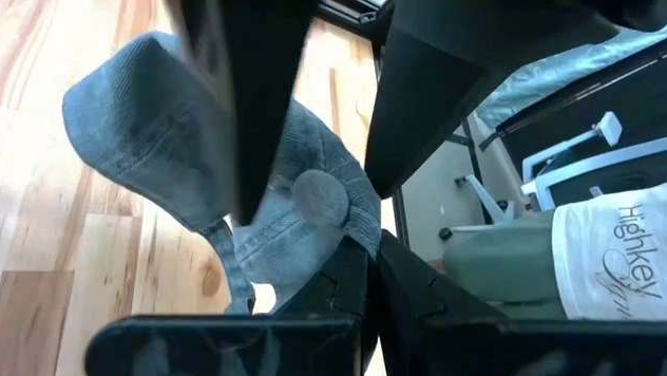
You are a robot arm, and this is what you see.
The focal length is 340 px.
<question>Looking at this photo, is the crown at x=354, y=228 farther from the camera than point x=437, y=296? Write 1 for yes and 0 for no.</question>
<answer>1</answer>
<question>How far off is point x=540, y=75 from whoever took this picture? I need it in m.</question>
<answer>about 2.135 meters</answer>
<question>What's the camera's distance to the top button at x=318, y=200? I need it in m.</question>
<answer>about 0.100 meters</answer>
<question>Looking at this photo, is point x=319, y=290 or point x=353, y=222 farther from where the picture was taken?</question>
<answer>point x=353, y=222</answer>
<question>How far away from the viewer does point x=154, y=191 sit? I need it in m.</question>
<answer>about 0.121 meters</answer>
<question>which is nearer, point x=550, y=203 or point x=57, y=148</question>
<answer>point x=57, y=148</answer>
